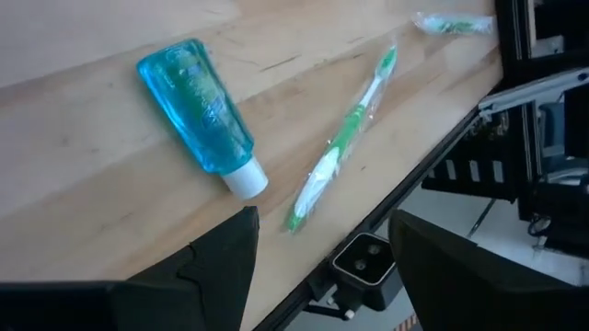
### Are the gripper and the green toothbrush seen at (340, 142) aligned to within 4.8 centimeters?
Yes

